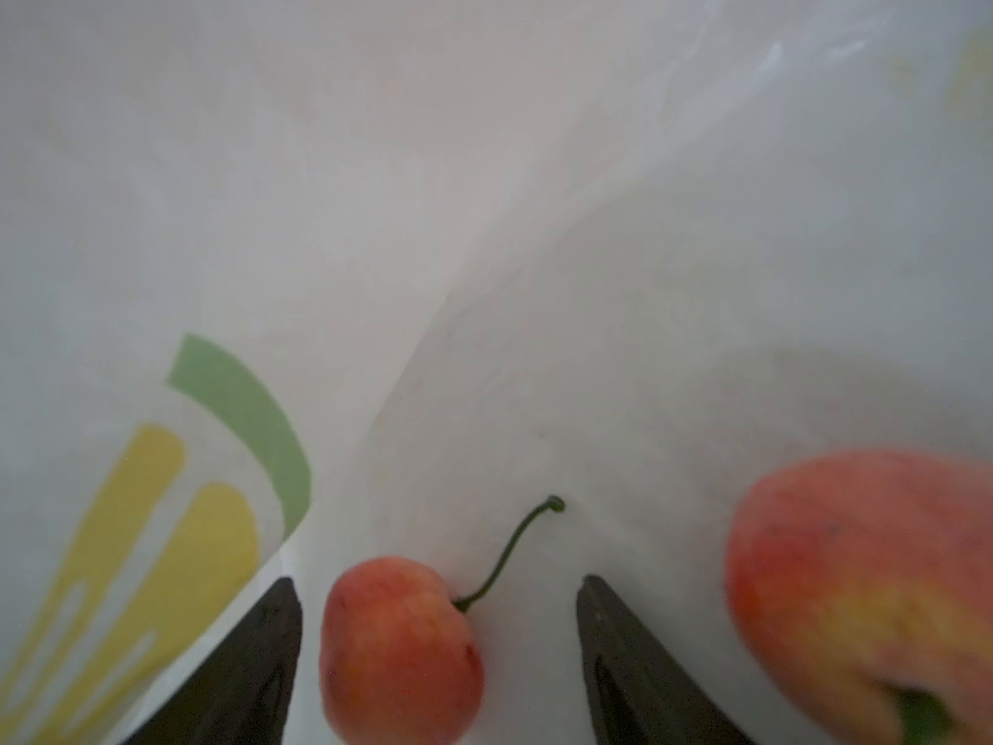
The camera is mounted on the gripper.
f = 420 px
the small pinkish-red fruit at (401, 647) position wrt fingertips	0.008 meters left, then 0.013 meters down, then 0.002 meters back
